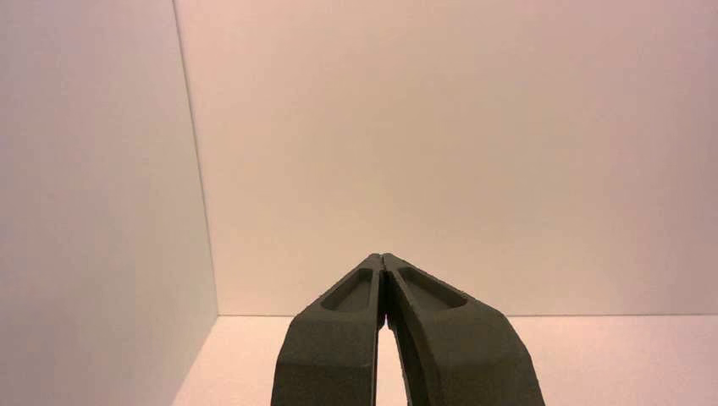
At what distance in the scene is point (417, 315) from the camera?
0.291 feet

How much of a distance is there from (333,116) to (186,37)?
240 mm

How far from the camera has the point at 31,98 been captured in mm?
323

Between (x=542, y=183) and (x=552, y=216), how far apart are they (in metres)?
0.06

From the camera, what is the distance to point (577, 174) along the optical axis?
57.9cm

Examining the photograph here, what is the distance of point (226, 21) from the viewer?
0.53m

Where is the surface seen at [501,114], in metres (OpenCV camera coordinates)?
(0.215, -0.135, 0.548)

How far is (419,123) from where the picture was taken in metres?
0.56

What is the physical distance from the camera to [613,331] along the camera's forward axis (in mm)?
641

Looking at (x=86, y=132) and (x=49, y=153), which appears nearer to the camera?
(x=49, y=153)

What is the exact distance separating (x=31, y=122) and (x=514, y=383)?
0.42 m

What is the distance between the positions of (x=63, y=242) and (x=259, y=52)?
0.35 m

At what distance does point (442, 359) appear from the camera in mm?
73

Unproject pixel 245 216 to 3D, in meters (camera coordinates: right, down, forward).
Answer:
(-0.191, 0.020, 0.628)

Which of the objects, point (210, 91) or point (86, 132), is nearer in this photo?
point (86, 132)

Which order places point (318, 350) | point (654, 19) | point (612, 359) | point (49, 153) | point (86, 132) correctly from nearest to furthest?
1. point (318, 350)
2. point (49, 153)
3. point (86, 132)
4. point (654, 19)
5. point (612, 359)

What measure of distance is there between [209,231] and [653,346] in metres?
0.78

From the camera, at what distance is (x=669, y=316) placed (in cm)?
67.5

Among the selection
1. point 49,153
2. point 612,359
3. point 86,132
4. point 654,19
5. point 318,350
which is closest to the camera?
point 318,350

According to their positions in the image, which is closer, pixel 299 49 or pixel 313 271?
pixel 299 49

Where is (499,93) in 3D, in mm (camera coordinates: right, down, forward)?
(209, -163, 537)

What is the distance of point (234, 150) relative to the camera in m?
0.59

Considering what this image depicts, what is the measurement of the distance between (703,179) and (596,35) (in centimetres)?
30.3
